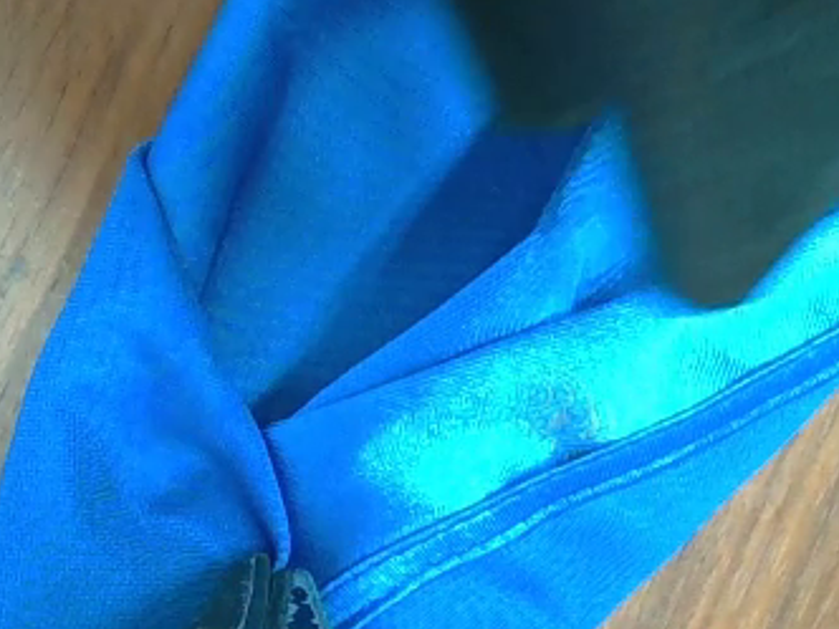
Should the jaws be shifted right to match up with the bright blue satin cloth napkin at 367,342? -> Yes.
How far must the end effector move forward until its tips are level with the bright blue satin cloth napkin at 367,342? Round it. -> About 0.03 m.
